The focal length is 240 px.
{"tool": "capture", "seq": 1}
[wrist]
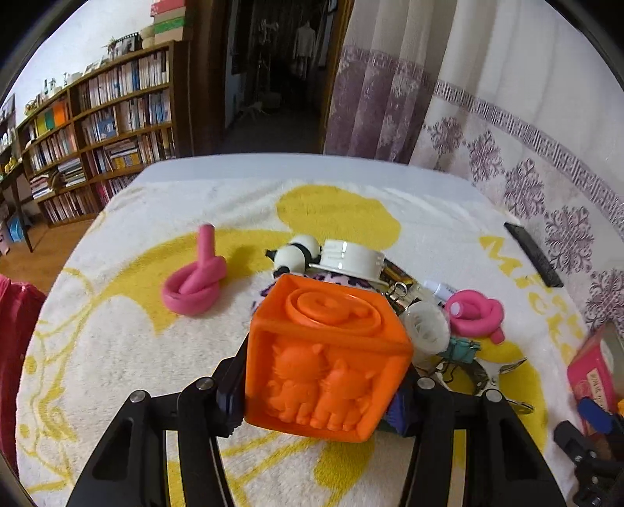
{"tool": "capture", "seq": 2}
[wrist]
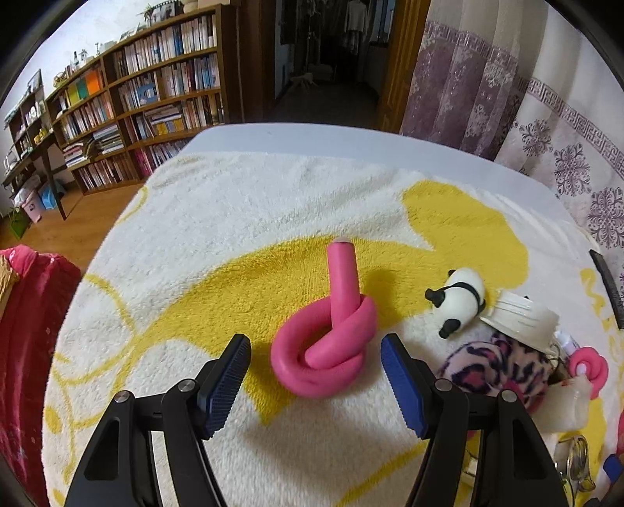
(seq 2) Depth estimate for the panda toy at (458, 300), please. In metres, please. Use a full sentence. The estimated depth of the panda toy at (458, 300) from the camera is 0.123 meters.
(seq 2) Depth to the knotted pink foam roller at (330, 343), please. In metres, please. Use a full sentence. The knotted pink foam roller at (330, 343) appears at a camera distance of 0.109 meters.
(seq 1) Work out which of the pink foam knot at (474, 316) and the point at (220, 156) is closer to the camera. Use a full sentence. Between the point at (220, 156) and the pink foam knot at (474, 316), the nearer to the camera turns out to be the pink foam knot at (474, 316).
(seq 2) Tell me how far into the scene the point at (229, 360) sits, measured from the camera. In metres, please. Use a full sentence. From where the picture was taken, the point at (229, 360) is about 0.091 meters away.
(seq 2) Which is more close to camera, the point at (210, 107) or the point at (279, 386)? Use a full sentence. The nearer to the camera, of the point at (210, 107) and the point at (279, 386), is the point at (279, 386).
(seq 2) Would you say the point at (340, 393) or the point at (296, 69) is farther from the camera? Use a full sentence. As for the point at (340, 393) and the point at (296, 69), the farther away is the point at (296, 69).
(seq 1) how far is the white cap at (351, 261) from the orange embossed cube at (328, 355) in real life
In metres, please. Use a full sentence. Between the orange embossed cube at (328, 355) and the white cap at (351, 261), the distance is 0.105 meters.
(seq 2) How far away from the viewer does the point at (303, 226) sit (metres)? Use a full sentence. The camera sees the point at (303, 226) at a depth of 0.180 meters.
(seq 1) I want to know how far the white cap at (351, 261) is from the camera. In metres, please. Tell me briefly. The white cap at (351, 261) sits 0.168 meters from the camera.
